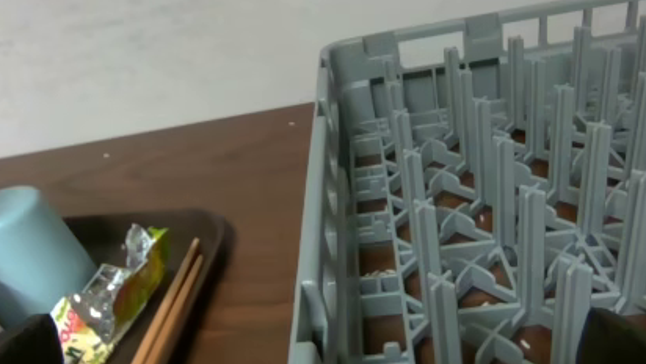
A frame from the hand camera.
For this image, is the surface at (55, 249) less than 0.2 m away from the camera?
No
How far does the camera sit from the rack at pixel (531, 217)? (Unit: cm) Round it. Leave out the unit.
25
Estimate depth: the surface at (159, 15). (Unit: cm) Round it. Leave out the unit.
56
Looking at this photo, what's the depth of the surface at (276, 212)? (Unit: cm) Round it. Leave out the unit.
43
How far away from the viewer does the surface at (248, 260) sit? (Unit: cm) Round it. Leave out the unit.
38
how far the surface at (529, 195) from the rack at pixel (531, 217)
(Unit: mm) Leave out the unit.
13
